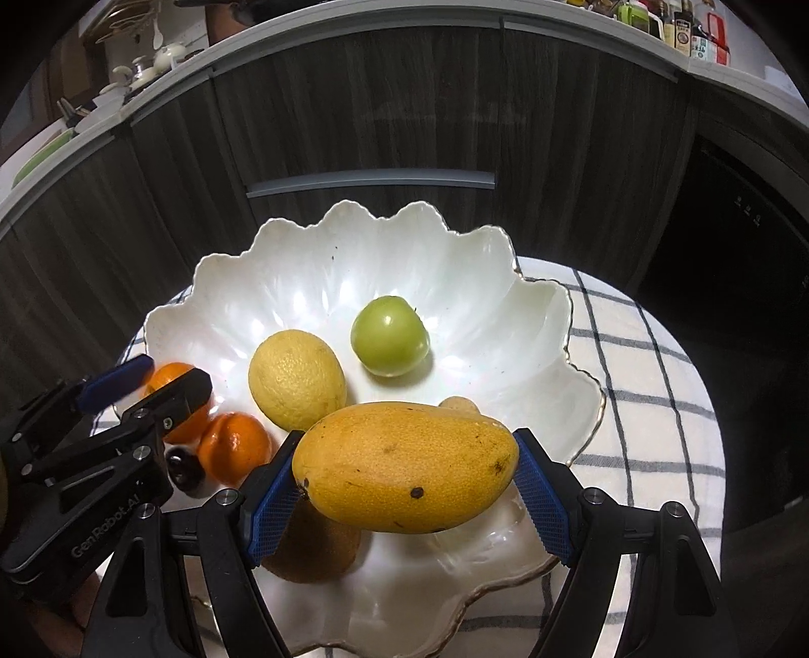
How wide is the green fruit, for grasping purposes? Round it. about 4 centimetres
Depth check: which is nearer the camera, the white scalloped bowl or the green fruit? the green fruit
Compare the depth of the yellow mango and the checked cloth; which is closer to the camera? the yellow mango
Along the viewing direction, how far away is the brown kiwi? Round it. about 11 centimetres
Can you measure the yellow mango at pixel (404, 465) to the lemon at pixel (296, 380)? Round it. about 9 centimetres
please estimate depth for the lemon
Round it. about 15 centimetres
